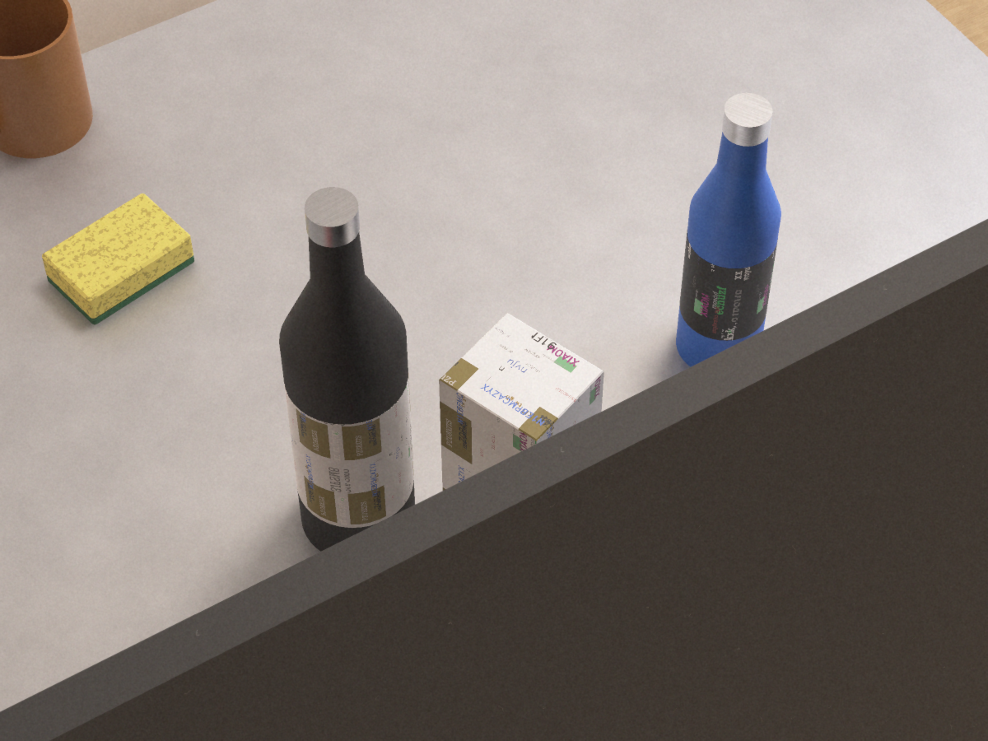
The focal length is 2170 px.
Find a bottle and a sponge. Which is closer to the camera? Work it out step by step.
Bottle: pixel (345, 384), depth ≈ 127.0 cm
Sponge: pixel (118, 258), depth ≈ 154.1 cm
Compare the depths: 127.0 < 154.1
Closer: bottle
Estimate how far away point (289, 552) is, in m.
1.423
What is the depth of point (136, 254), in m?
1.544
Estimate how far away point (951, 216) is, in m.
1.605
